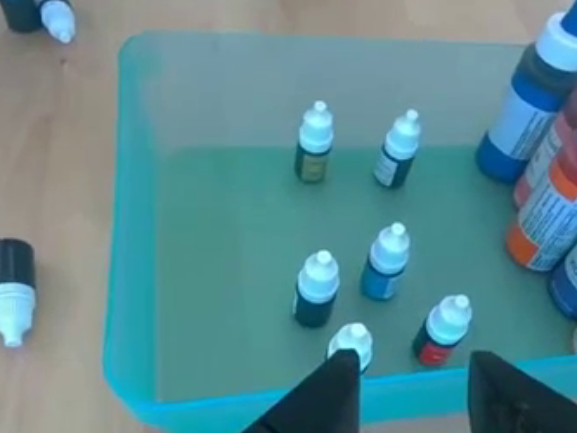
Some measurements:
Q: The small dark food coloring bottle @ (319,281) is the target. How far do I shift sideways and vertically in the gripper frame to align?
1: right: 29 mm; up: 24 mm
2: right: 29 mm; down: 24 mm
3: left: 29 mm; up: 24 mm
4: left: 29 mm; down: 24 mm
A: 4: left: 29 mm; down: 24 mm
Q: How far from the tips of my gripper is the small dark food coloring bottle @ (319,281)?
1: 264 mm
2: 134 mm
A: 2: 134 mm
